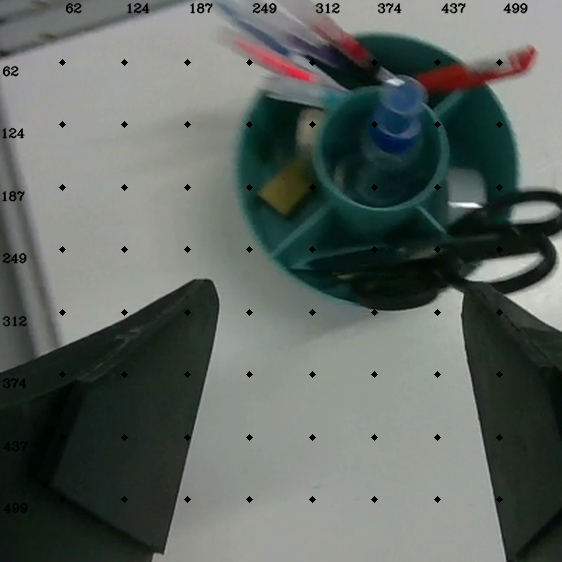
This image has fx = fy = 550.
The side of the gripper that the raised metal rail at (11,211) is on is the left.
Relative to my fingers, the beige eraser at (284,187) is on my left.
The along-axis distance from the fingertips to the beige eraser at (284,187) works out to 5.9 inches.
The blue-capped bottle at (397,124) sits 4.3 inches from the gripper's fingertips.
